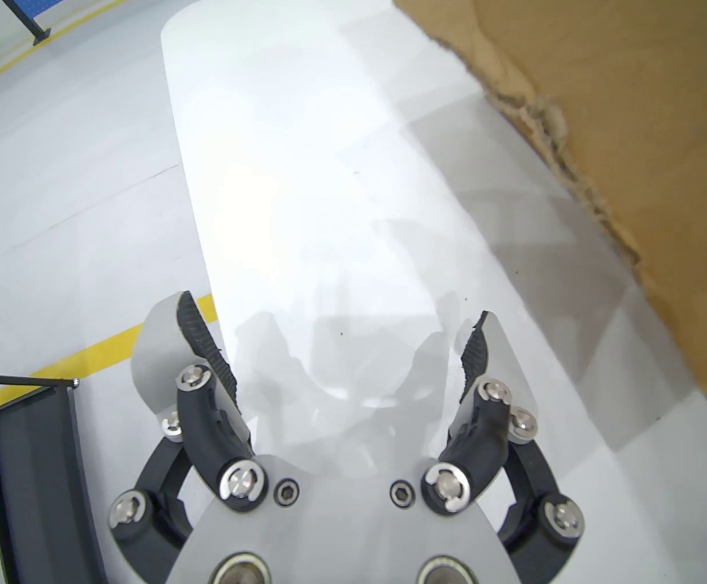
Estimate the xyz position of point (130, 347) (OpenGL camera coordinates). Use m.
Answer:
(-0.725, -0.179, -0.833)

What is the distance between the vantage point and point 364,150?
18.8cm

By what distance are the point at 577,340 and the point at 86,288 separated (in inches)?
51.66

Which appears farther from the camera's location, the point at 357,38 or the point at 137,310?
the point at 137,310

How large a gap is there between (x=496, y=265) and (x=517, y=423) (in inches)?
3.88

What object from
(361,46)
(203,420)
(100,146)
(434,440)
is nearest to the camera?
(203,420)

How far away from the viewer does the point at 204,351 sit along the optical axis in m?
0.089

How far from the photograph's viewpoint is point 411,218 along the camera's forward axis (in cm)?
17.1

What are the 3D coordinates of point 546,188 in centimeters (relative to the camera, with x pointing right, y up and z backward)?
(12.1, 6.5, -17.4)

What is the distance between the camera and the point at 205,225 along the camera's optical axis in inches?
6.81

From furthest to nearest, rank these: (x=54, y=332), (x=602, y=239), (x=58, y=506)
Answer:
(x=54, y=332)
(x=58, y=506)
(x=602, y=239)

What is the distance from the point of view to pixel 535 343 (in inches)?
5.65

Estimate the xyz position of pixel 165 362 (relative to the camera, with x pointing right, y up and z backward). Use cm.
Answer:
(-5.6, -2.1, -7.8)

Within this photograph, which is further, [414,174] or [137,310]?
[137,310]

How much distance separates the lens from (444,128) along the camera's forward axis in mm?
192

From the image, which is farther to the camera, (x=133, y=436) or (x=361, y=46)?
(x=133, y=436)

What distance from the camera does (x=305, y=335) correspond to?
0.149 meters

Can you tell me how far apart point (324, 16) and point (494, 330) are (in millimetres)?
303

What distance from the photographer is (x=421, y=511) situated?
0.053m

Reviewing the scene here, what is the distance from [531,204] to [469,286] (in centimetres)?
6.9

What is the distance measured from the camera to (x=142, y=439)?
751 millimetres

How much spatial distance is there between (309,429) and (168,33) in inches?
14.62

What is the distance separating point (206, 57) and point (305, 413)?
29.9 cm
